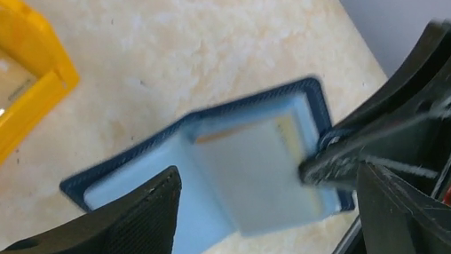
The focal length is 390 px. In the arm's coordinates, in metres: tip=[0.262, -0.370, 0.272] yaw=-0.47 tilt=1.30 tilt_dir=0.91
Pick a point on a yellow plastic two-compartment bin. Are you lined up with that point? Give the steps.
Yellow plastic two-compartment bin: at (0, 18)
Spot straight below the gripper: (110, 228)
Gap right in the picture ≈ -0.117 m
Gap up in the picture ≈ 0.139 m
Picture right, in the arm's axes = (cos(yaw), sin(yaw)) = (cos(-0.47), sin(-0.47)) = (0.892, -0.453)
Picture up, in the arm's axes = (-sin(yaw), cos(yaw)) = (0.453, 0.892)
Move = gap right × picture right + gap up × picture up = -0.117 × (0.892, -0.453) + 0.139 × (0.453, 0.892) = (-0.041, 0.177) m
Target = tip + move = (0.262, -0.370) + (-0.041, 0.177) = (0.221, -0.193) m
Length of the move = √((-0.041)² + 0.177²) = 0.182 m
Lined up (within 0.02 m)? 0.182 ≥ 0.02, so no
